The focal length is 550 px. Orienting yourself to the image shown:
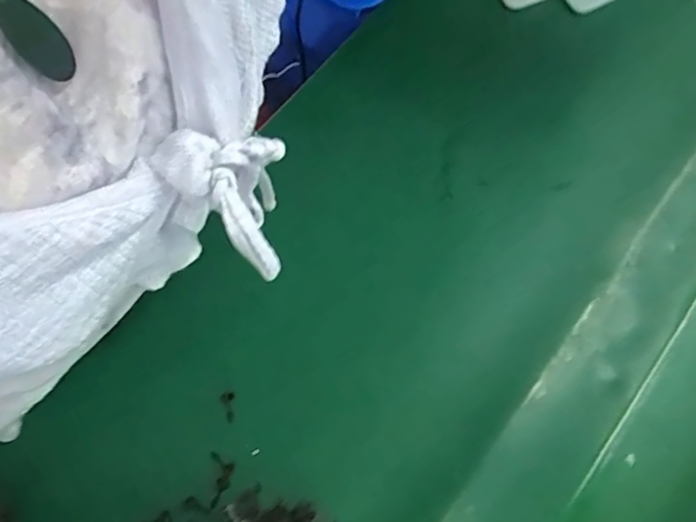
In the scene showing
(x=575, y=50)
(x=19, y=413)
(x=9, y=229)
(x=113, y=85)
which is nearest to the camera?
(x=9, y=229)

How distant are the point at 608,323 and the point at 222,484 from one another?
0.819 feet

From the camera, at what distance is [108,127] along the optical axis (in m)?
0.206

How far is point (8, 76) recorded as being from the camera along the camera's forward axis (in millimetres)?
172

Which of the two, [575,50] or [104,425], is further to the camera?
[575,50]

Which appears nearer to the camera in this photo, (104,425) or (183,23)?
(183,23)

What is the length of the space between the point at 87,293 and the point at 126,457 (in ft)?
0.528

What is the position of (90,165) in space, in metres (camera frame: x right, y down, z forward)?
(-0.094, -0.035, 0.198)

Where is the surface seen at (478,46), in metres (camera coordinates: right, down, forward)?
(0.104, -0.174, 0.459)

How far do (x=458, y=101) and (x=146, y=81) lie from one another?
347 mm

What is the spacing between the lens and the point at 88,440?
1.092ft

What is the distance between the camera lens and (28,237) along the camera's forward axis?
177 mm

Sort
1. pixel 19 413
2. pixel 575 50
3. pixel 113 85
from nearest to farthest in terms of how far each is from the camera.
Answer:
pixel 113 85 < pixel 19 413 < pixel 575 50

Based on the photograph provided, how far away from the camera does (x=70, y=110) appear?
18.9cm

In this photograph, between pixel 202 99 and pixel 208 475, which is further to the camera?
pixel 208 475

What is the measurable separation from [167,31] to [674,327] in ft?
1.097

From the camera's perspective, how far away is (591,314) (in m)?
0.350

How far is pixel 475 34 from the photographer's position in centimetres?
45.7

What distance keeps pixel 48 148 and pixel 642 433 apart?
36.8 centimetres

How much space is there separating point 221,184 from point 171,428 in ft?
0.610

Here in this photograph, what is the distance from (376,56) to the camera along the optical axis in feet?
1.840

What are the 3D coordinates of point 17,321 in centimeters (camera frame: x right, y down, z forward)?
(-11.8, 2.2, 19.1)

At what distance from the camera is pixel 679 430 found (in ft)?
1.159
